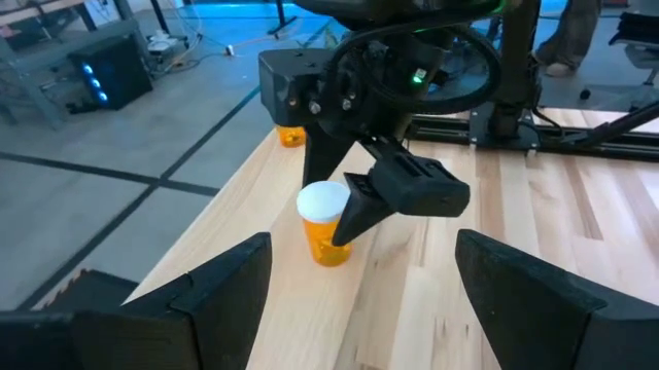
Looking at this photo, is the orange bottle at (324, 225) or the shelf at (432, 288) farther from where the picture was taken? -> shelf
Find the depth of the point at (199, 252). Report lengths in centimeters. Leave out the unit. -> 32.8
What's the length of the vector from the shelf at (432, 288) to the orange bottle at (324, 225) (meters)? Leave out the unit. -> 0.246
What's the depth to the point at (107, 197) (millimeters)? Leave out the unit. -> 2004
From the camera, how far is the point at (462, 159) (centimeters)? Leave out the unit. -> 64.5
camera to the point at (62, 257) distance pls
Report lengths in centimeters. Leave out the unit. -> 166.4
